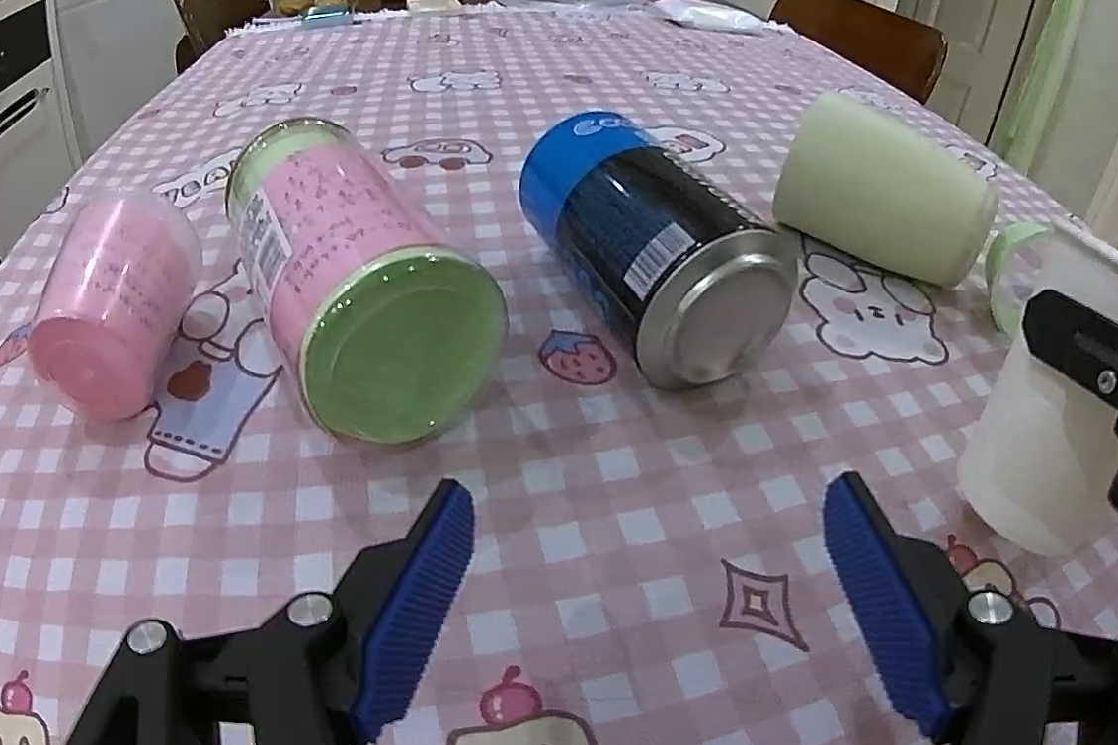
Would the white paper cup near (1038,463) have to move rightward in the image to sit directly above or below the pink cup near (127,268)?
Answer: No.
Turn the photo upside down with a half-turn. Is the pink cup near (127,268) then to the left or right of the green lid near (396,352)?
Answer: Right.
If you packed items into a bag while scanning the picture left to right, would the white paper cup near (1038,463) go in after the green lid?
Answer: Yes.
